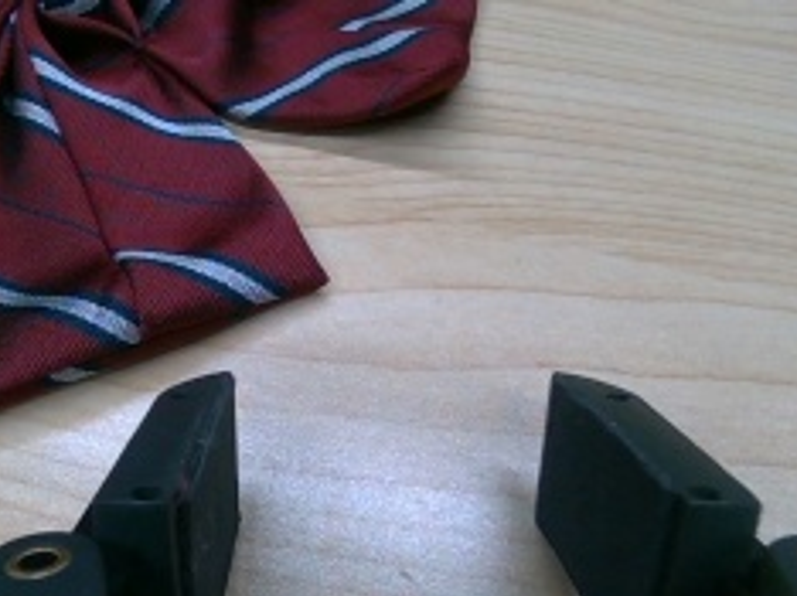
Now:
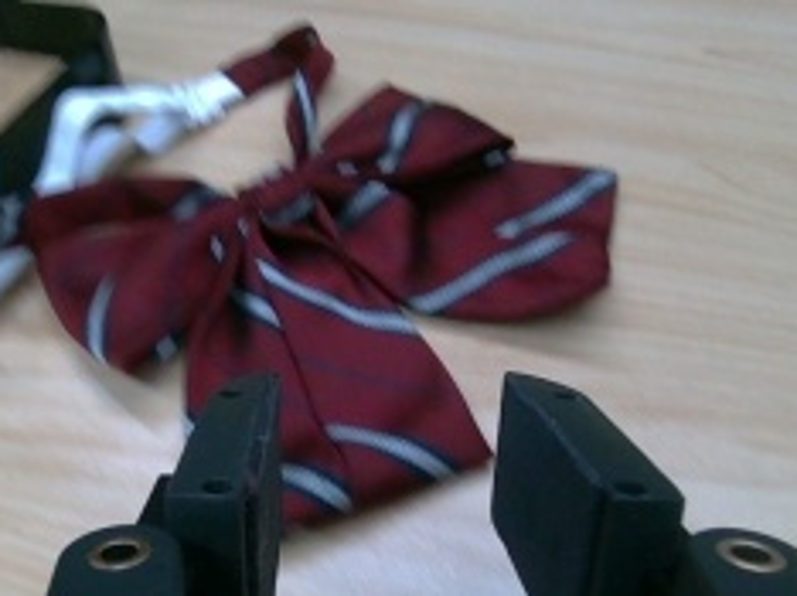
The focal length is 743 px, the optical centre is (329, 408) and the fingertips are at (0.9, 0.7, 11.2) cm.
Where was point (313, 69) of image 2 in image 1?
out of view
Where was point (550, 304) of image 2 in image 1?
[395, 107]
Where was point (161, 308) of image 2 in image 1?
out of view
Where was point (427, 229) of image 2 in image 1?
[253, 27]
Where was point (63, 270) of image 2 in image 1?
out of view
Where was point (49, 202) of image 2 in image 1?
out of view
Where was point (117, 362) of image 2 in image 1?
out of view
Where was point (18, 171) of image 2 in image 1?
out of view
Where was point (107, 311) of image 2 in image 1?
out of view
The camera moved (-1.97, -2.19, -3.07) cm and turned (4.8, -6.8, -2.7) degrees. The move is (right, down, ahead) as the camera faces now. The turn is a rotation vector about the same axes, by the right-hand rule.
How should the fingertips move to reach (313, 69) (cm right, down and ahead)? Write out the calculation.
Match in image 1: out of view, so can't triangulate
Depth ≈ 24.6 cm
Right of the camera = (x - centre x) · depth / focal length = (313 - 329) · 24.6 / 743 = -0.5 cm
Down from the camera = (y - centre y) · depth / focal length = (69 - 408) · 24.6 / 743 = -11.2 cm
From the fingertips = (right, down, depth) - fingertips = (-0.5, -11.2, 24.6) - (0.9, 0.7, 11.2) = (-1.4, -11.9, 13.4) cm
Between the fingers? no
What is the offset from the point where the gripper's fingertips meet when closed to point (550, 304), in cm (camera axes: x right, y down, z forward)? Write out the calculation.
Match in image 1: (395, 107)
Lens distortion: small
Without the rotation = (395, 107) rotated by (-4.8, 6.8, 2.7) degrees = (495, 178)
Parallax in y = 178 - 304 = -126 px
Pixels from centre = 178 - 408 = -230 px
Depth = (focal length · move down - pixels from centre · move ahead) / parallax = (743 · (-2.19) - (-230) · (-3.07)) / (-126) = (-1627.17 - 706.1) / (-126) = -2333.27 / (-126) = 18.5 cm
Right of the camera = (x - centre x) · depth / focal length = (550 - 329) · 18.5 / 743 = 5.5 cm
Down from the camera = (y - centre y) · depth / focal length = (304 - 408) · 18.5 / 743 = -2.6 cm
From the fingertips = (right, down, depth) - fingertips = (5.5, -2.6, 18.5) - (0.9, 0.7, 11.2) = (4.6, -3.3, 7.3) cm
Between the fingers? no
